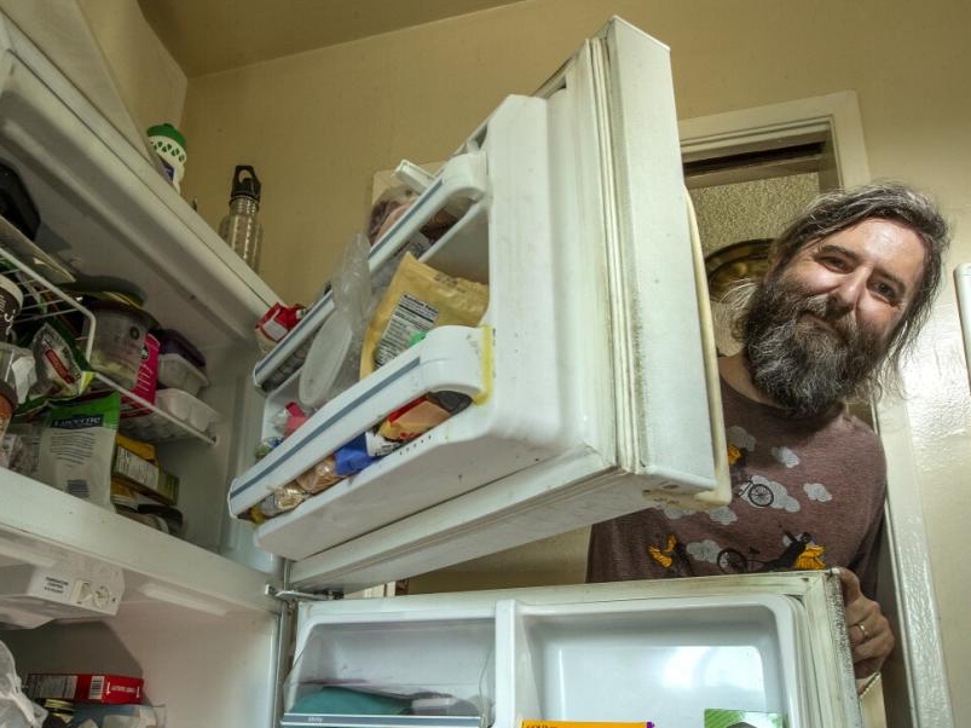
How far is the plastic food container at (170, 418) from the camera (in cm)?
123.6
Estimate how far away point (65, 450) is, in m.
1.040
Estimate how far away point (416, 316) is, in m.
0.790
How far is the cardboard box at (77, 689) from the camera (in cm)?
112.0
